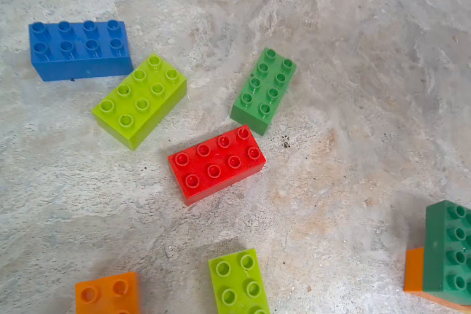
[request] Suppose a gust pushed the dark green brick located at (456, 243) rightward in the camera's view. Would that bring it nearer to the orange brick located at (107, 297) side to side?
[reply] no
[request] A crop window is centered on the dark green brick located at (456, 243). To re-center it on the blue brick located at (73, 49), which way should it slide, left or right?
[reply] left
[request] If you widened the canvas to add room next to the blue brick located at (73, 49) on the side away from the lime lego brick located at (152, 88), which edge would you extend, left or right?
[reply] left
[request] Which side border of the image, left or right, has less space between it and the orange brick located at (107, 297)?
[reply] left
